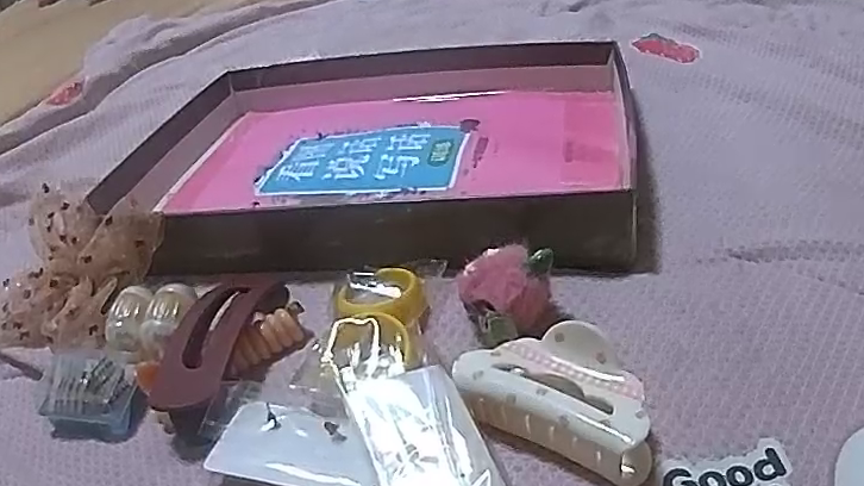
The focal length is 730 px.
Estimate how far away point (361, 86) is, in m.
0.528
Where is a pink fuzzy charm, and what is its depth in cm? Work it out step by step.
Position in the image: (505, 293)
Opposite edges: (464, 304), (550, 284)
Size in the image = √((550 − 464)² + (304 − 284)²) = 88 px
Physical size ≈ 3.6 cm
Distance from the camera = focal length × physical size ÷ size in the image = 730 × 3.6 ÷ 88 = 29.9 cm
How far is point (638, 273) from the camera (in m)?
0.329
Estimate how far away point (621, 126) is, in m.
0.421
